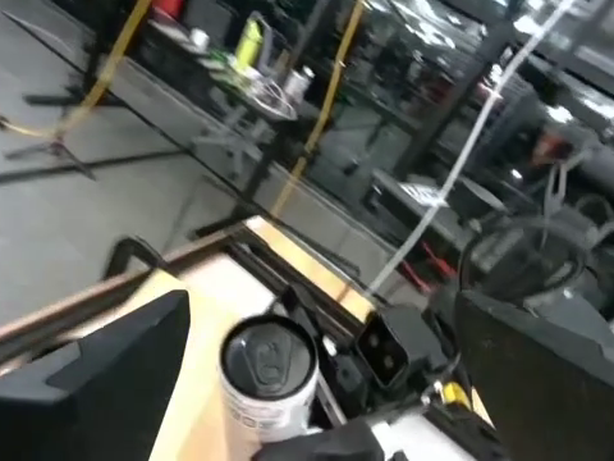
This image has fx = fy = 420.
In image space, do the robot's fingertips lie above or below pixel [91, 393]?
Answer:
In the 2D image, the robot's fingertips are above pixel [91, 393].
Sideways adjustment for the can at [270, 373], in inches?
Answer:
Maybe 0.6 inches to the left.
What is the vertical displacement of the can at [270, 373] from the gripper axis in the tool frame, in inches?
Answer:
Move 3.7 inches down.
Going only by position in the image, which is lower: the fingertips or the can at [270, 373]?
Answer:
The can at [270, 373] is lower in the image.
